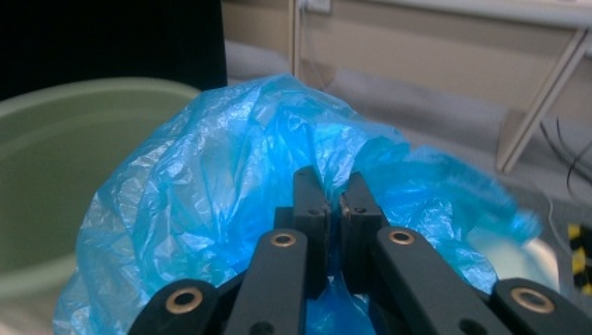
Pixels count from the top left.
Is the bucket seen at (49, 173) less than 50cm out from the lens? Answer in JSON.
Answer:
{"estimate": true}
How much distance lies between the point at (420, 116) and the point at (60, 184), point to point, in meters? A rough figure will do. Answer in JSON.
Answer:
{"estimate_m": 1.93}
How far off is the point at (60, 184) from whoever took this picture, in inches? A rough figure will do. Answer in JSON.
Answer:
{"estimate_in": 12}
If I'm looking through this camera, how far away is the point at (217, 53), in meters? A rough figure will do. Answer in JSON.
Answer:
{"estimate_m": 1.43}
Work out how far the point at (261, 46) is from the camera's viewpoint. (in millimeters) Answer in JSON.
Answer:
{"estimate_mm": 1819}
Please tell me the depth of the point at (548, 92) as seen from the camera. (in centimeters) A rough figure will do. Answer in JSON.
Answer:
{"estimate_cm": 123}
